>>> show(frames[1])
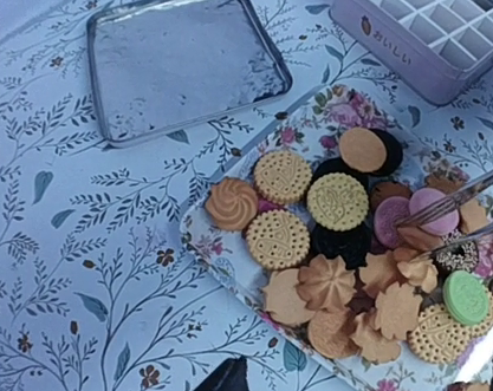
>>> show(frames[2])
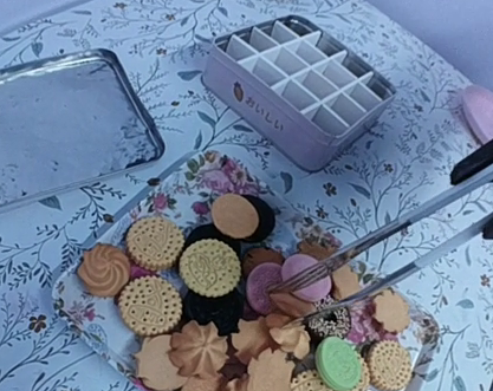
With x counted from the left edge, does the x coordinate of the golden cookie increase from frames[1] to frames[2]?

no

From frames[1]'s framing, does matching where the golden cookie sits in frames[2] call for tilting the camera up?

yes

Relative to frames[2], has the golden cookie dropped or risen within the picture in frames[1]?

risen

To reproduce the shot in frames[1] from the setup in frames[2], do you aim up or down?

down

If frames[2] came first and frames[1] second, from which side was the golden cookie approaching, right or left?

left

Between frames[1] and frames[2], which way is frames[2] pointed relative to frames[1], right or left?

right

